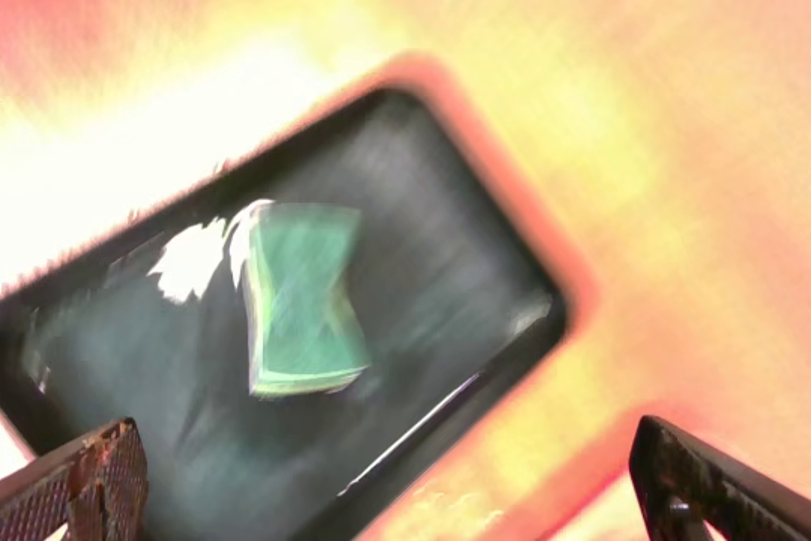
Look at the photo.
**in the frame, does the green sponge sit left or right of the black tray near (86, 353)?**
right

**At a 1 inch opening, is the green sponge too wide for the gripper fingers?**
yes

